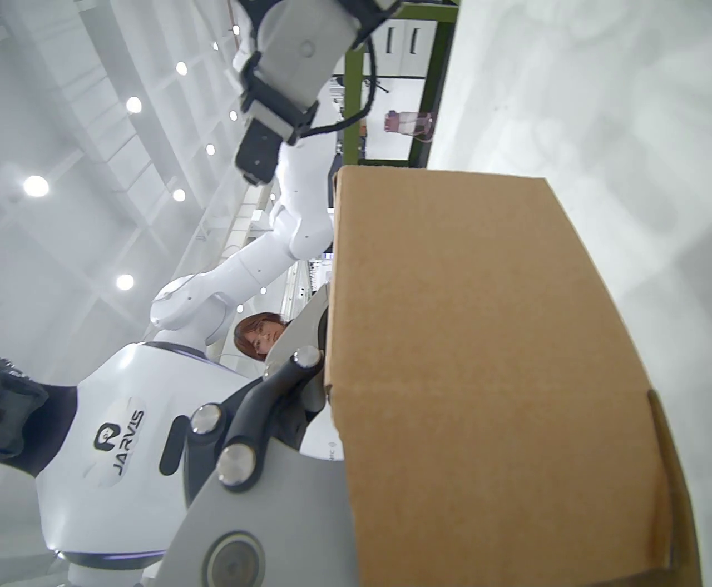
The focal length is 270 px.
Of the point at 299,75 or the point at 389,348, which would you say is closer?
the point at 389,348

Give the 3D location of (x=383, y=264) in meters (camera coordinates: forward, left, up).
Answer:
(0.073, -0.009, 0.004)

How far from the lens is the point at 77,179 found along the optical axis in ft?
11.449

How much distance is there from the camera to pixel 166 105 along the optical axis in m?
4.240

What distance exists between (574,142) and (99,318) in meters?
5.492

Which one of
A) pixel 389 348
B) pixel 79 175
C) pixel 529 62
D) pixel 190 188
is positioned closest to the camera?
pixel 389 348

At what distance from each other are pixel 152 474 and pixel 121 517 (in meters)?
0.053

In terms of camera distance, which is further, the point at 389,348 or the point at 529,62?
the point at 529,62

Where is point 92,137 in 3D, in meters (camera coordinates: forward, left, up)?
(3.501, 3.695, 2.012)

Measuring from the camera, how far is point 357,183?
0.095 m

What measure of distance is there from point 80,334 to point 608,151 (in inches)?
215.09

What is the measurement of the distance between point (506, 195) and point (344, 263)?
69 millimetres

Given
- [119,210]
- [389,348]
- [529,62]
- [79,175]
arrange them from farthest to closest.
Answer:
[119,210] > [79,175] > [529,62] > [389,348]

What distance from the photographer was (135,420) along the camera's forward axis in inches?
12.11

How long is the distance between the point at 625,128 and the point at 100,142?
18.062 feet

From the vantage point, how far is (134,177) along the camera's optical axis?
4.124 meters

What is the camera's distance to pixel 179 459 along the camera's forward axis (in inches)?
12.46

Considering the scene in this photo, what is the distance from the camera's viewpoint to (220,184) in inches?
225.55

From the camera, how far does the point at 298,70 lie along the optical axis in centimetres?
14.8

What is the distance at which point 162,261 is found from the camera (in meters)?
4.706

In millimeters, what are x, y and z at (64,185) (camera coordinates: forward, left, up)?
(3352, 3937, 1271)

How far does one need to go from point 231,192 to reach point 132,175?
2.083 m

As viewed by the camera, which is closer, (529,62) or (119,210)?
(529,62)
